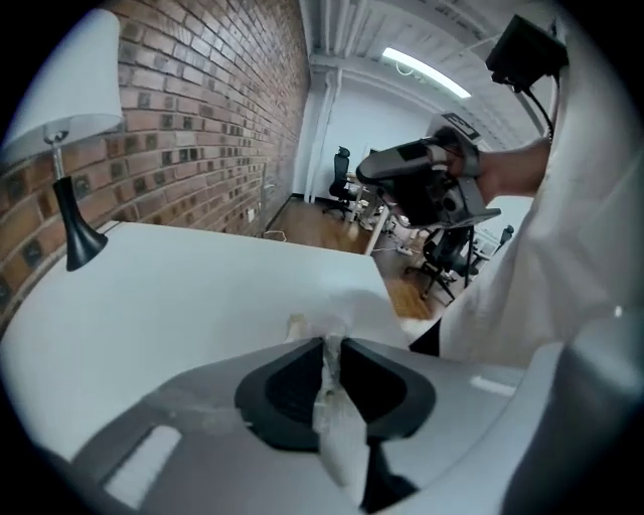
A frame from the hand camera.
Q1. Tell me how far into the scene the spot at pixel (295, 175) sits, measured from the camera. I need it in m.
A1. 2.599m.

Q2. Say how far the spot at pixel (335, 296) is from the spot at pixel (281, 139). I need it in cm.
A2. It comes to 189.7cm.

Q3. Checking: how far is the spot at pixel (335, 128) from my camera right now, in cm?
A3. About 211.7cm.

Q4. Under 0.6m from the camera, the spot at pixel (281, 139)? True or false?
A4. false

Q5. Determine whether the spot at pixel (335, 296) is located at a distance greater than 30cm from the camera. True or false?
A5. false

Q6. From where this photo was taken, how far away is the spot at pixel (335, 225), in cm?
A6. Its depth is about 217.8cm.

